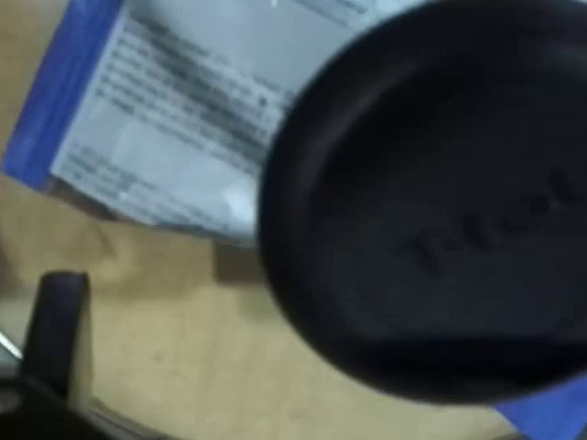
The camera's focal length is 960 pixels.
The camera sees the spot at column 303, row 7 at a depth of 17.0 centimeters.
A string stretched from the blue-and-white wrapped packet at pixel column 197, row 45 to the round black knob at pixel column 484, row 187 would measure 6.7 centimeters.
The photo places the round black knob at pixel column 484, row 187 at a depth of 12.5 centimeters.
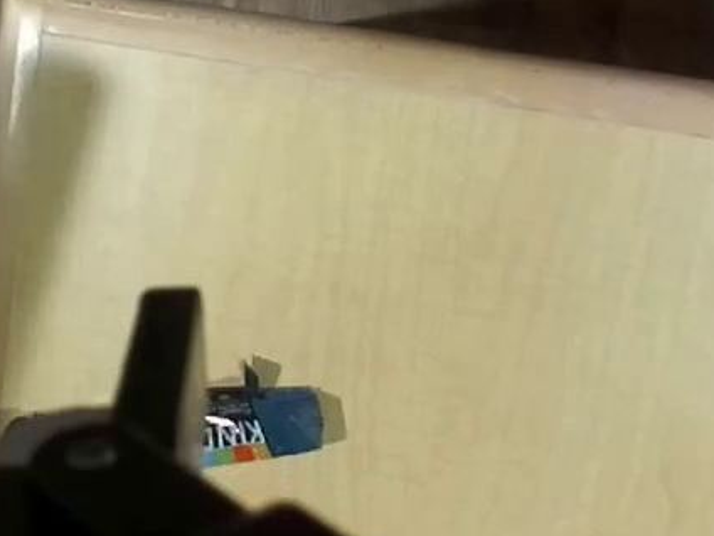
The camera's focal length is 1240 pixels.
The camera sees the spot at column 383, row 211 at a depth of 60.3 centimeters.
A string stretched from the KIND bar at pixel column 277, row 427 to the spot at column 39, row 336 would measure 13.3 centimeters.
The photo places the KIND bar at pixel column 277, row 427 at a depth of 61.3 centimeters.
